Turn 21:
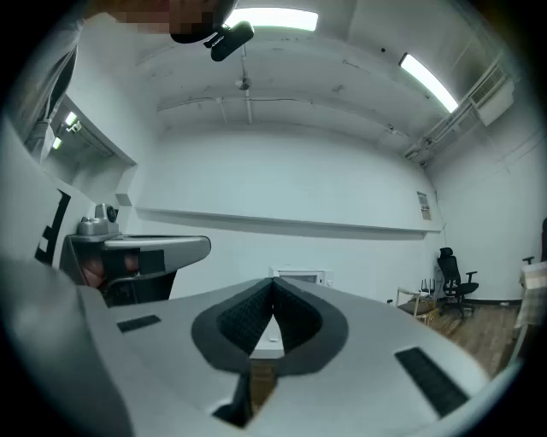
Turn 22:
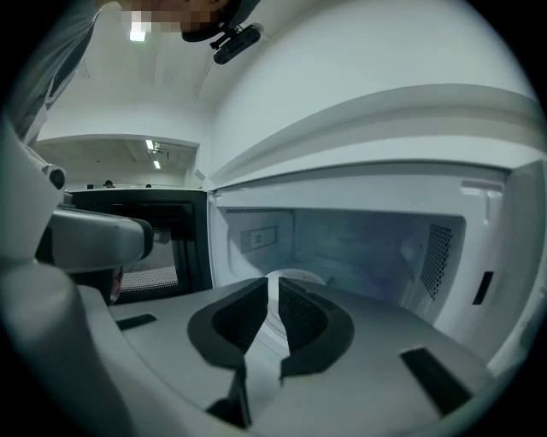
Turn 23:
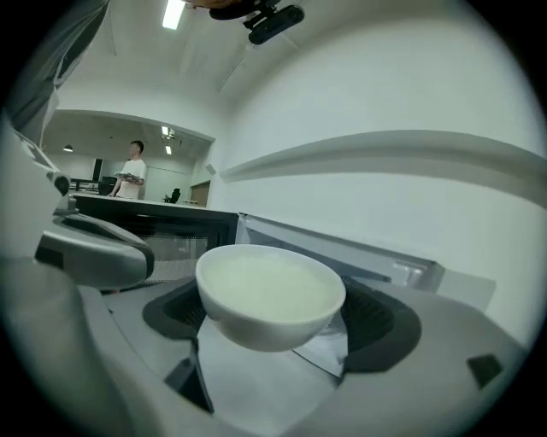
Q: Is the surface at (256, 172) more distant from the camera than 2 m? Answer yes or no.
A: no
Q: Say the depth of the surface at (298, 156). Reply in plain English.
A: It's roughly 0.9 m from the lens.
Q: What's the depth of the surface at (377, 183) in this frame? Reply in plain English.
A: The depth is 0.5 m.
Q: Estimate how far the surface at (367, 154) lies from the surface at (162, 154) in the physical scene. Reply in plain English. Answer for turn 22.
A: 5.4 m or so.
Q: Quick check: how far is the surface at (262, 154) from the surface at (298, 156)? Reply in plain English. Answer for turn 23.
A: 0.3 m
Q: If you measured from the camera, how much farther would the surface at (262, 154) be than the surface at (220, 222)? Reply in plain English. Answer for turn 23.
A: Approximately 0.8 m.
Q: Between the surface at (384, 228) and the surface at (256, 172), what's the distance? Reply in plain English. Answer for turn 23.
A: About 1.2 m.
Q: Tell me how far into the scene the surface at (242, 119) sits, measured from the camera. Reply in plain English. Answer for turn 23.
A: About 1.5 m.
